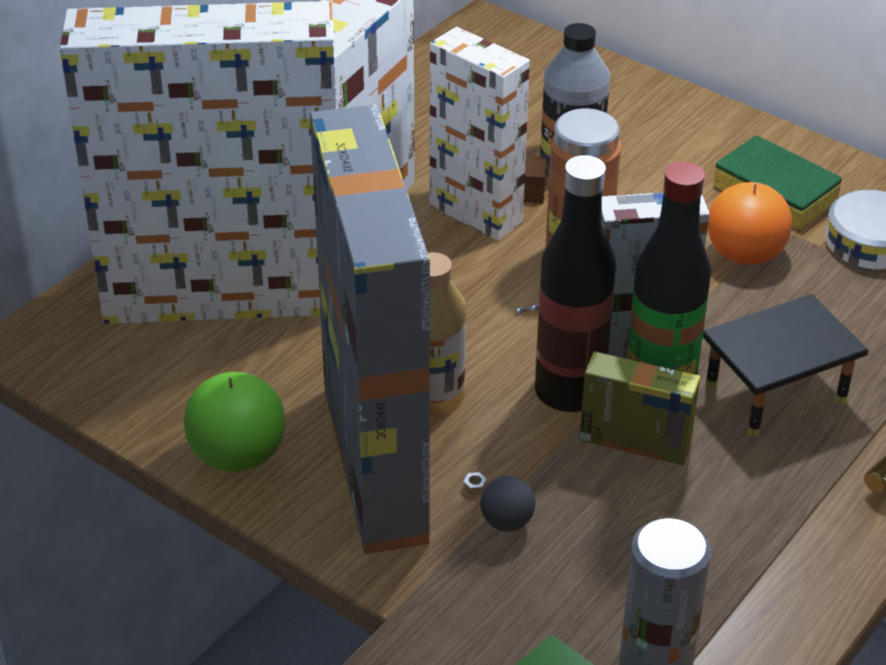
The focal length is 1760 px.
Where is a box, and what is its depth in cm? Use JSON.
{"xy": [200, 155], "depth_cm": 145.2}
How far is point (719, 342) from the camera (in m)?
1.454
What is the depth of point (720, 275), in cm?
162.0
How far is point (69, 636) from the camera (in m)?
1.858
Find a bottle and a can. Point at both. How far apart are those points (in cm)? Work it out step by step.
Bottle: at (672, 279), depth ≈ 137.9 cm
Can: at (664, 594), depth ≈ 118.4 cm
Offset in the image plane ≈ 21.9 cm
Depth offset = 137.9 - 118.4 = 19.5 cm
Distance = √(offset in the image plane² + depth offset²) = √(21.9² + 19.5²) = 29.3 cm
